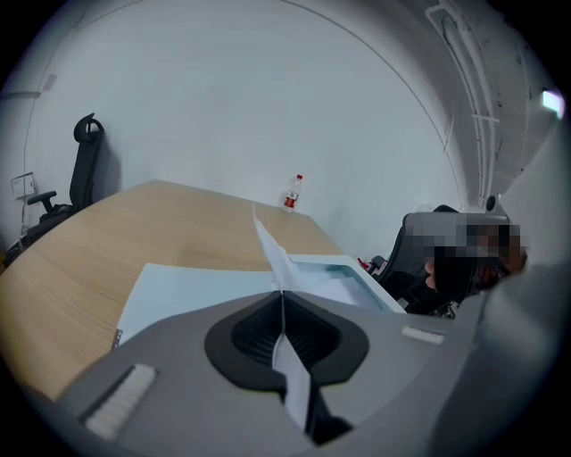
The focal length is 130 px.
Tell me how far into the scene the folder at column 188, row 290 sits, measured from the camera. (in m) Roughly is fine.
0.19 meters
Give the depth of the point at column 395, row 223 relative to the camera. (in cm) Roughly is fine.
119 centimeters
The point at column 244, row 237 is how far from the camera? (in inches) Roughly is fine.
16 inches
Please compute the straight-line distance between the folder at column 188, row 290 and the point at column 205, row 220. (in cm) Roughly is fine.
29 centimeters
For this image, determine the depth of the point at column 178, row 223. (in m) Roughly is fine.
0.35 meters
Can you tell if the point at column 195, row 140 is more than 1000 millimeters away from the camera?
no
